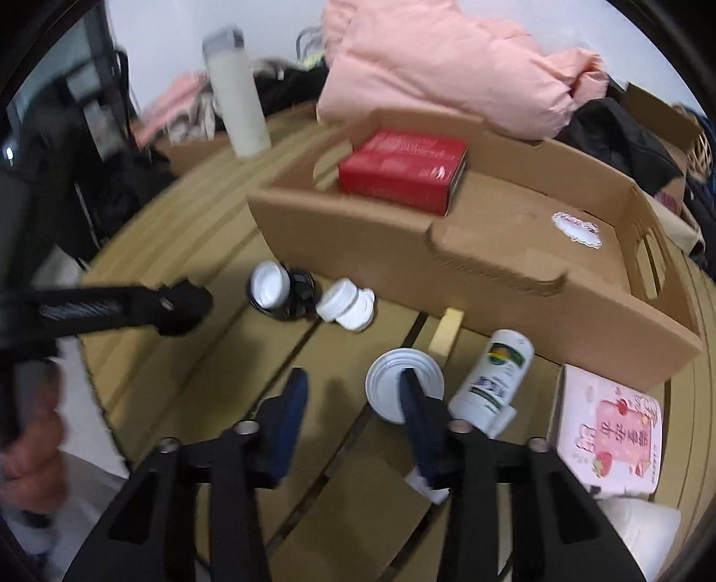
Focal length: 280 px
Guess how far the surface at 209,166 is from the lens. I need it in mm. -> Maybe 390 mm.
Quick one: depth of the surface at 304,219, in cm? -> Close to 15.3 cm.
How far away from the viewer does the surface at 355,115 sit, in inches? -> Roughly 14.2 in.
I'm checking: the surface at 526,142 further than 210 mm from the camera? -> Yes
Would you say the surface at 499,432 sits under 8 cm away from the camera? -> No
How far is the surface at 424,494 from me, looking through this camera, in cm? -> That's 11.0 cm.
